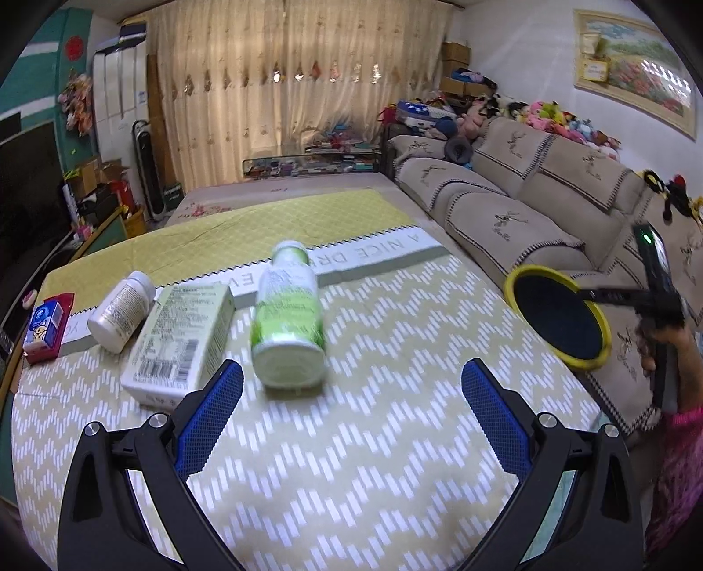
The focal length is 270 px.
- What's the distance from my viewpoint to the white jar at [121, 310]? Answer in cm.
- About 17.8cm
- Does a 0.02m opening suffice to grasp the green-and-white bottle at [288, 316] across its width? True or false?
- False
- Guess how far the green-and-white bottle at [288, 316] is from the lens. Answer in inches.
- About 6.6in
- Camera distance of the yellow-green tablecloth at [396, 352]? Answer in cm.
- About 22.3cm
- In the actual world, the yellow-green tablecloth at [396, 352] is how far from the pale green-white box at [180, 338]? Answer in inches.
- About 7.0in
